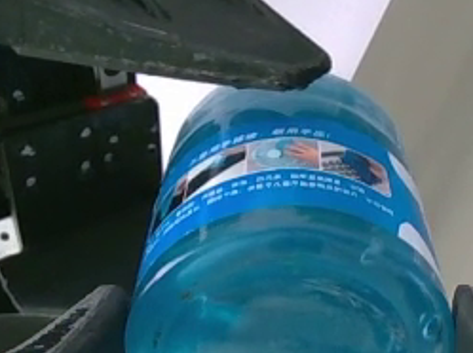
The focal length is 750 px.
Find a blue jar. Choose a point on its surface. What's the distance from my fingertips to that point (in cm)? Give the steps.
Where the fingertips would meet: pixel (294, 301), depth ≈ 14.9 cm
Blue jar: pixel (289, 325), depth ≈ 13.5 cm
Forward = object depth − fingertip depth = 13.5 − 14.9 = -1.4 cm
Right of the fingertips ≈ -0.1 cm
Down from the fingertips ≈ 0.3 cm
Total distance = √(forward² + right² + down²) = √((-1.4)² + (-0.1)² + 0.3²) = 1.4 cm
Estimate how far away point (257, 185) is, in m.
0.139
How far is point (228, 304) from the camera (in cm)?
13.3
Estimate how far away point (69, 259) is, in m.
0.214
